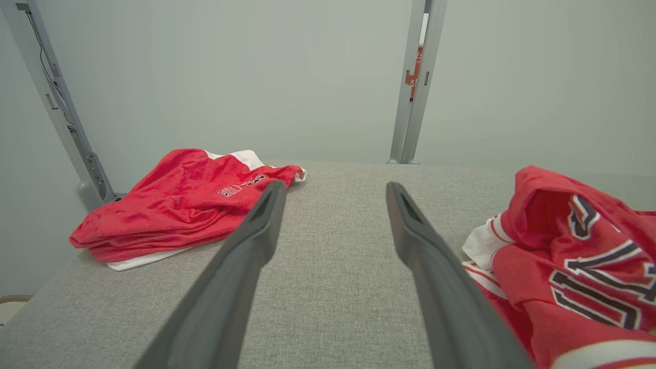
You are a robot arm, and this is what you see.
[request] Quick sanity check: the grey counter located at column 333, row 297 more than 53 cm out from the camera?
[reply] No
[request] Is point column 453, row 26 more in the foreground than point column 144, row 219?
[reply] No
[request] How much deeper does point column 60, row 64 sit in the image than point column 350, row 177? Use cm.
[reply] 24.9
